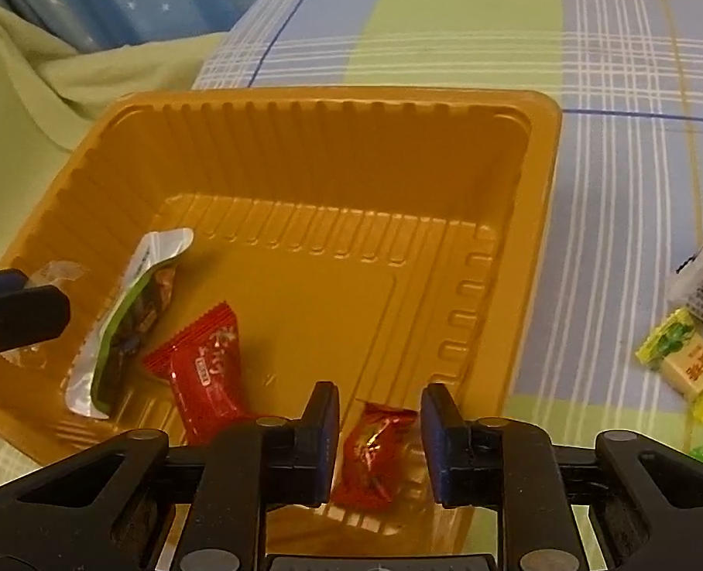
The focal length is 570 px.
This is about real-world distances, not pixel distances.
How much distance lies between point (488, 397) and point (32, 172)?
1.178 meters

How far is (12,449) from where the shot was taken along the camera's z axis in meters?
0.292

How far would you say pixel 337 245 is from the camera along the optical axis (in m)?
0.302

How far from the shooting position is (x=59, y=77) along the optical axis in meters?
1.022

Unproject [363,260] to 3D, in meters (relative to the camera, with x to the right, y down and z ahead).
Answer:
(0.006, -0.013, 0.293)

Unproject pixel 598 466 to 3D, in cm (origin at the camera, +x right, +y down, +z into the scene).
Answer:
(4.0, 3.0, 8.5)

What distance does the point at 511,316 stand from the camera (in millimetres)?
182

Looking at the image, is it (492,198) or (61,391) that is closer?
(492,198)

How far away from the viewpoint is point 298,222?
318 millimetres

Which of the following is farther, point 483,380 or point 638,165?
point 638,165

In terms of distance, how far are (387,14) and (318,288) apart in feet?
0.819

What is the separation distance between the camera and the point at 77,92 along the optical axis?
1.017 metres

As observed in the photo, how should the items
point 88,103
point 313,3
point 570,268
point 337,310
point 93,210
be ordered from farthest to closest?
point 88,103
point 313,3
point 93,210
point 337,310
point 570,268

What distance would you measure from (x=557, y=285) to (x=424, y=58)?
19.9cm

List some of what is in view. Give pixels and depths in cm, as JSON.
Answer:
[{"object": "orange tray", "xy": [535, 218], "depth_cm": 19.8}, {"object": "green-and-white pouch", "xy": [132, 319], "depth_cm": 28.7}, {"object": "checked worktop", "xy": [650, 49], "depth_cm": 31.7}, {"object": "small red candy", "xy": [372, 457], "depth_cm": 21.6}, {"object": "red sachet", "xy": [201, 373], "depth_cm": 24.3}, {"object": "yellow sweet", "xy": [694, 365], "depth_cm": 20.2}]

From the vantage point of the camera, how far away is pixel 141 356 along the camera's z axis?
29.9 centimetres

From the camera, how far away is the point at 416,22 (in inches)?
15.64

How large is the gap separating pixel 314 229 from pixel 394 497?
152 millimetres
